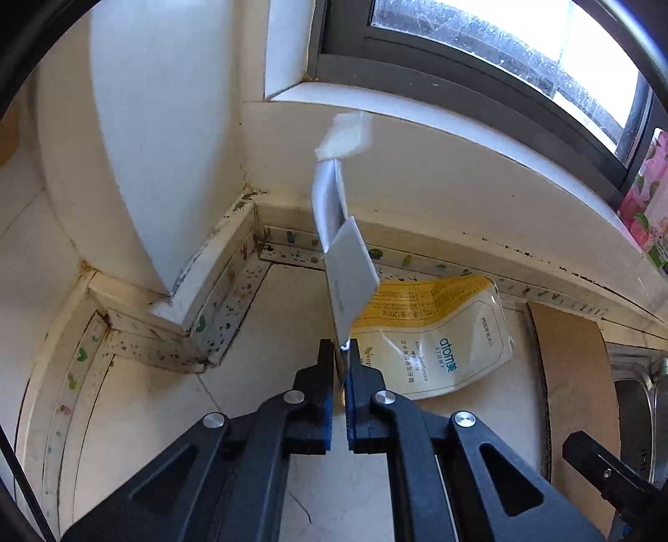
Q1. Which is nearer to us in this shot, point (312, 300) or point (354, 485)?
A) point (312, 300)
B) point (354, 485)
A1. B)

Q2. Which is nearer to us in this shot, point (393, 456) or point (335, 89)?
A) point (393, 456)
B) point (335, 89)
A2. A)

Q3. Which is nearer to us in this shot, point (205, 344) or point (433, 205)?
A) point (433, 205)
B) point (205, 344)
A3. B)

Q4. What's the distance from my viewpoint to point (328, 318)?
A) 9.9 cm
B) 16.9 cm
C) 5.9 cm
A4. B)

Q5. How far apart, point to point, are point (312, 300) and point (328, 318)?
A) 1.7 cm
B) 3.7 cm
C) 17.1 cm
D) 8.0 cm
A5. A)

Q6. How far apart are point (433, 205) and point (335, 89) in real space, point to point?
A) 26.9 cm
B) 12.6 cm
C) 122.0 cm
D) 57.3 cm
A6. B)

